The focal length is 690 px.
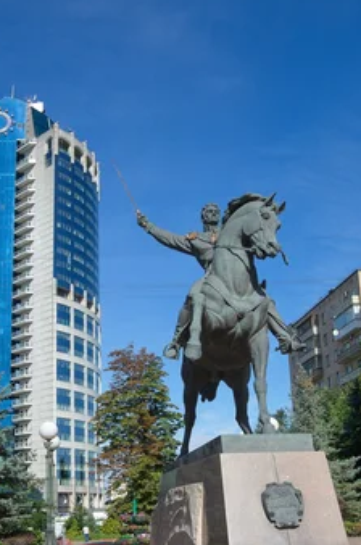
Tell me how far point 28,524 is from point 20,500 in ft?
5.03

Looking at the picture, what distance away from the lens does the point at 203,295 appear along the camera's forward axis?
10110mm

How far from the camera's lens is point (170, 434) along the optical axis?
4384 cm

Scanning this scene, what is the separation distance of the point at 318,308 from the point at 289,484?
222ft

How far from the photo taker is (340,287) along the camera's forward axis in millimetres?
68236

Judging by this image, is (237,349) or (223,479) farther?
(237,349)

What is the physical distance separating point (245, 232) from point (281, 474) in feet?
11.2

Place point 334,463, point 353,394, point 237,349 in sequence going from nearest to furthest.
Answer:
point 237,349, point 334,463, point 353,394

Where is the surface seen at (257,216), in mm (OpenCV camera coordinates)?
(1077, -768, 9958)

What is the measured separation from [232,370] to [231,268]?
1.96 m

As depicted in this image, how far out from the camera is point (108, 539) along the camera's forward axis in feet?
155

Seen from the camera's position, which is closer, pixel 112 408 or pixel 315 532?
pixel 315 532

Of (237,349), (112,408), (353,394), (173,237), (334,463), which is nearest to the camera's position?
(237,349)

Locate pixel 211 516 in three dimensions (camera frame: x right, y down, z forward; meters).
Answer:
(0.41, 3.15, 8.69)

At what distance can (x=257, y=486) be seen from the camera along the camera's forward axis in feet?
27.9

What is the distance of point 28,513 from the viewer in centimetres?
2566

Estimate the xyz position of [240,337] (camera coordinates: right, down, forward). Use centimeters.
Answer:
(88, 96, 1008)

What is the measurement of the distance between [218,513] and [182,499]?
60.0 inches

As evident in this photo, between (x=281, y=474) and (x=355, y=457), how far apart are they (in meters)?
22.1

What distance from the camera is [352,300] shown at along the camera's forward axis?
6375cm

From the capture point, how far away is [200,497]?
30.1 feet

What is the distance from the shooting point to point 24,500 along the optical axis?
1016 inches

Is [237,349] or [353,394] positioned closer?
[237,349]
